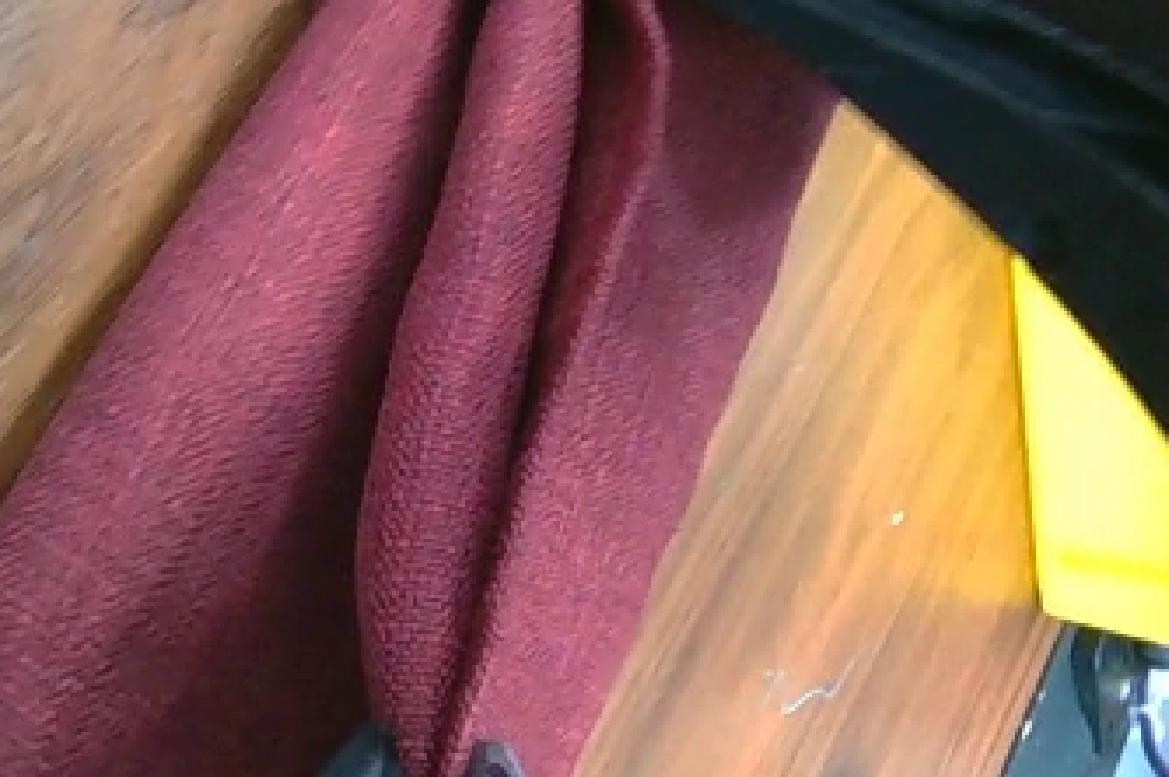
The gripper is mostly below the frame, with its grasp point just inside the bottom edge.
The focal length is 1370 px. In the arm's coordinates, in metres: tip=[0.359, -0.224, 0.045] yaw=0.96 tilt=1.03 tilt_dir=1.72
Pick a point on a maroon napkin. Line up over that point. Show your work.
Maroon napkin: pixel (222, 610)
Where the gripper would land: (274, 712)
Offset right in the picture ≈ -0.007 m
Offset up in the picture ≈ 0.013 m
Picture right, in the arm's axes = (cos(yaw), sin(yaw)) = (cos(0.96), sin(0.96)) = (0.574, 0.819)
Picture up, in the arm's axes = (-sin(yaw), cos(yaw)) = (-0.819, 0.574)
Move = offset right · picture right + offset up · picture up = -0.007 · (0.574, 0.819) + 0.013 · (-0.819, 0.574) = (-0.015, 0.002) m
New position = tip + move = (0.359, -0.224) + (-0.015, 0.002) = (0.344, -0.222) m
Distance to move = √((-0.015)² + 0.002²) = 0.015 m
Lined up before moving (within 0.02 m)? 0.015 < 0.02, so yes
